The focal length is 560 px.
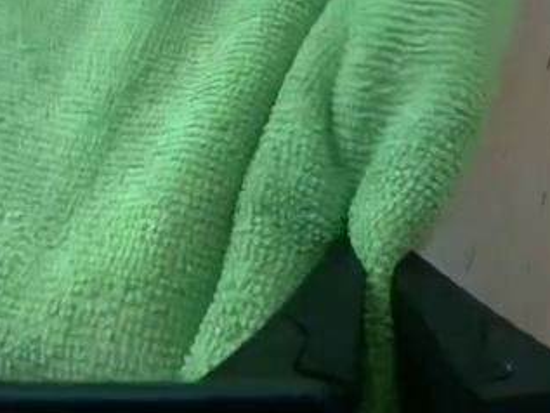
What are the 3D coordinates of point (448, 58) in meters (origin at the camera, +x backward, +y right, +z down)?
(-0.102, 0.033, -0.028)

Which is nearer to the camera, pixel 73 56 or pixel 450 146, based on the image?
pixel 450 146

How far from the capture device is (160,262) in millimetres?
109

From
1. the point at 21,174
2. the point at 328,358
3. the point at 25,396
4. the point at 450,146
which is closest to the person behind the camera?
the point at 25,396

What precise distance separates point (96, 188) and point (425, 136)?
2.66 inches

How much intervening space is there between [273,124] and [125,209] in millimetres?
34

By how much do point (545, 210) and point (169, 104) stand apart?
83 mm

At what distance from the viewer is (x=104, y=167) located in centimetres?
12.1

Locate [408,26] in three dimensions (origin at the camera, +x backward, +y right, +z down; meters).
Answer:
(-0.105, 0.026, -0.035)

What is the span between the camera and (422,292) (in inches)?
3.24

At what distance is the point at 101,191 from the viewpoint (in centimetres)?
11.9

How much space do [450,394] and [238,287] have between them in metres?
0.05

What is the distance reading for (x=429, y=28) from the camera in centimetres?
10.4

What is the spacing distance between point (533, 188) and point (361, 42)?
0.156ft

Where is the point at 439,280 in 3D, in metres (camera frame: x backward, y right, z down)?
(-0.086, 0.026, 0.011)

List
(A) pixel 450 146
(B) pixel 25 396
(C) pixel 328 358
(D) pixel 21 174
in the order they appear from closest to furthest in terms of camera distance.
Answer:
(B) pixel 25 396 < (C) pixel 328 358 < (A) pixel 450 146 < (D) pixel 21 174

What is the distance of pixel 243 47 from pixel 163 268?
0.165 ft

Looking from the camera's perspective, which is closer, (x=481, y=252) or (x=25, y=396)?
(x=25, y=396)

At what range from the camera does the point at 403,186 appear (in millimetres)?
97

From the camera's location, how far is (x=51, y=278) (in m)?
0.11

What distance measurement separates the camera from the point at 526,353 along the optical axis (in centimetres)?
6.4

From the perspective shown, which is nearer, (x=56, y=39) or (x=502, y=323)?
(x=502, y=323)

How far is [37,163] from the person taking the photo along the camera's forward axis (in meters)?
0.12
